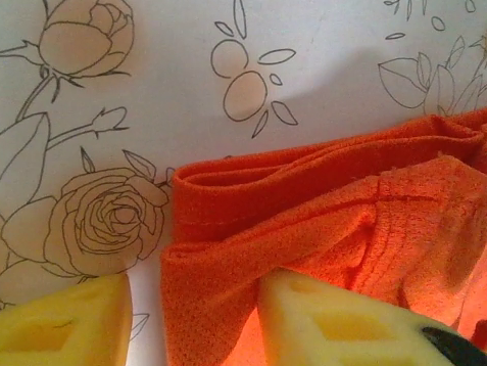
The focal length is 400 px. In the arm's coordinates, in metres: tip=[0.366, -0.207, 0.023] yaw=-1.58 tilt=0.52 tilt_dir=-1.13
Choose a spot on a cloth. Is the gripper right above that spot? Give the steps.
Cloth: at (392, 215)
Going straight down, the gripper lands at: (193, 289)
Gap right in the picture ≈ 0.043 m
Gap up in the picture ≈ 0.016 m
Picture right, in the arm's axes = (cos(yaw), sin(yaw)) = (cos(-1.58), sin(-1.58)) = (-0.009, -1.000)
Picture up, in the arm's axes = (-sin(yaw), cos(yaw)) = (1.000, -0.009)
Move = gap right * picture right + gap up * picture up = 0.043 * (-0.009, -1.000) + 0.016 * (1.000, -0.009) = (0.016, -0.043) m
Goal = tip + move = (0.366, -0.207) + (0.016, -0.043) = (0.382, -0.250) m
Distance to move = sqrt(0.016^2 + (-0.043)^2) = 0.046 m
Lined up (within 0.02 m)? 0.046 >= 0.02, so no
